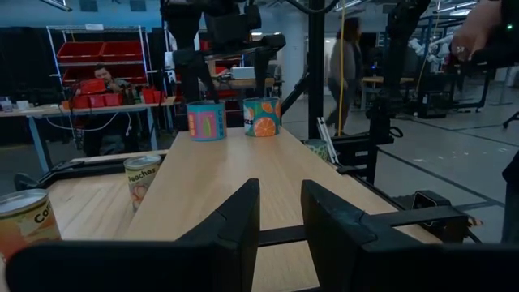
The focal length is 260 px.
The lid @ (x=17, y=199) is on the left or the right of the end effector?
left

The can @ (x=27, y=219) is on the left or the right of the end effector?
left

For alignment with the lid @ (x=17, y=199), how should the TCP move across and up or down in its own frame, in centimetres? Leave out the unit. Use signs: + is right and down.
(-35.4, 13.7)

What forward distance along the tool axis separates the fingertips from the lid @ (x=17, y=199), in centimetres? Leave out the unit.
22.1

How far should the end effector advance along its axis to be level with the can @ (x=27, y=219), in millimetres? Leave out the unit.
198

